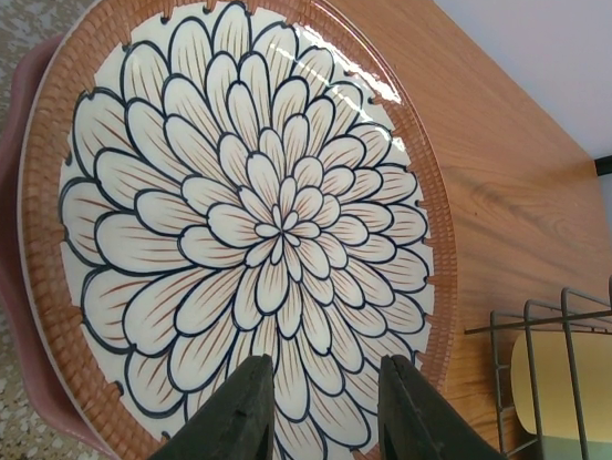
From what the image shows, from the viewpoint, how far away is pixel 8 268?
0.116 metres

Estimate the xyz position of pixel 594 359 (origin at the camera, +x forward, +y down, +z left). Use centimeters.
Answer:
(30.1, 9.3, -20.6)

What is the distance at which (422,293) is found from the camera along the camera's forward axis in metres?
0.229

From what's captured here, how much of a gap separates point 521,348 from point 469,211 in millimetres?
127

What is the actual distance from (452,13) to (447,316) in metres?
0.373

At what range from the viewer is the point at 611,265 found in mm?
776

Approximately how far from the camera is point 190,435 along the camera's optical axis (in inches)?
2.43

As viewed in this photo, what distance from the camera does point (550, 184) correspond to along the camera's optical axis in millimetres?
597

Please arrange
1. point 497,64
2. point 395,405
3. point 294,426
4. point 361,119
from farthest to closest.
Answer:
point 497,64 → point 361,119 → point 294,426 → point 395,405

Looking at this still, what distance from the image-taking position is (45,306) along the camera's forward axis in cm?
11.3

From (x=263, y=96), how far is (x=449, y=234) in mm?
124

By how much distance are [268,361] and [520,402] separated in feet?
1.009

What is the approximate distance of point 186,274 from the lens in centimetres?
15.5

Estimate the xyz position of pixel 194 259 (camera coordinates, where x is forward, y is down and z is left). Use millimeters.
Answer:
(159, 11, 41)

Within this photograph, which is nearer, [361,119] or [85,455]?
[85,455]

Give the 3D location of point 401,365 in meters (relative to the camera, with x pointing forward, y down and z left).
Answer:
(0.086, 0.027, -0.019)

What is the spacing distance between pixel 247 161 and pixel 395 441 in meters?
0.133

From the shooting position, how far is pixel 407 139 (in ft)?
0.773

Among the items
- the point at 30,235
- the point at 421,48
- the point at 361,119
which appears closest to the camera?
the point at 30,235

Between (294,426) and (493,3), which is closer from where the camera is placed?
(294,426)

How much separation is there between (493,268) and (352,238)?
240 millimetres

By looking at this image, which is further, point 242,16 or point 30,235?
point 242,16

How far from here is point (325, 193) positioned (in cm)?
21.5
